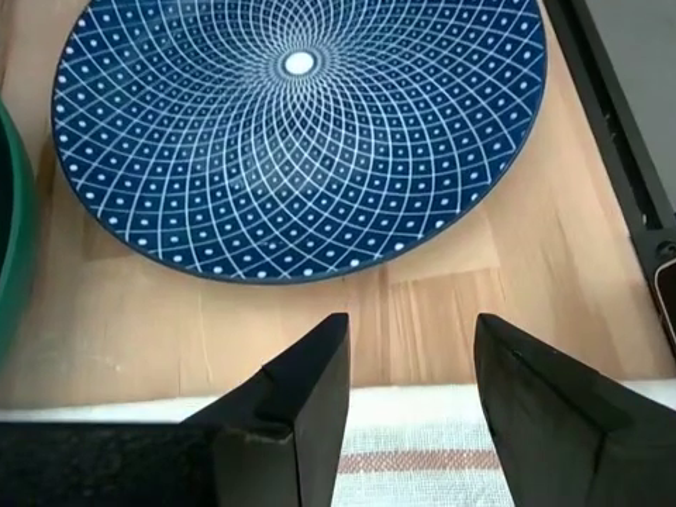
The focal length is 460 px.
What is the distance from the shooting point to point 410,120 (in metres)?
0.19

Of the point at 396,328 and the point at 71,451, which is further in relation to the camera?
the point at 396,328

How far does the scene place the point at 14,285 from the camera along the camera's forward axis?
0.16 m

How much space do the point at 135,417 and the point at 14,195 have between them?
0.307 feet

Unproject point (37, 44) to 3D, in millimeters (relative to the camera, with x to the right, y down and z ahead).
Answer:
(-165, -115, 256)

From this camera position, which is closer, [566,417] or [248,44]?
[566,417]

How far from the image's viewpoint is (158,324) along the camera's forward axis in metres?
0.19

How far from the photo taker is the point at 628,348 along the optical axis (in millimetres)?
161

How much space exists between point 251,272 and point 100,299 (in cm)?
7.5

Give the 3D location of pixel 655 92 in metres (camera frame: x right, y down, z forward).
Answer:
(0.144, -0.073, 0.200)

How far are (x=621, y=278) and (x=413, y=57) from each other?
128mm

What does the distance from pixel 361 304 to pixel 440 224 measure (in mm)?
45

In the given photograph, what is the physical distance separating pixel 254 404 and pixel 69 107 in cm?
19.4

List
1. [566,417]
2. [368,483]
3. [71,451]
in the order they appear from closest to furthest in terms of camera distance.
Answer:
[71,451] → [566,417] → [368,483]

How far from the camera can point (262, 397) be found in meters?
0.07

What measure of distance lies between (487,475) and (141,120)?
199 millimetres

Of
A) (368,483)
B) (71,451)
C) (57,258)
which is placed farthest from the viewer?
(57,258)

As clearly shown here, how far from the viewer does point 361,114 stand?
0.20 meters

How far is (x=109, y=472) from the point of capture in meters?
0.04

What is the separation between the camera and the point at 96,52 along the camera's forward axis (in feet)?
0.70

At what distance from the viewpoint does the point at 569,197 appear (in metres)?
0.19

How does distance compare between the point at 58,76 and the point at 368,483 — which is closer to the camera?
the point at 368,483

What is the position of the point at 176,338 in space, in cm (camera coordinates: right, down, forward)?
(-6.4, 3.4, 18.5)
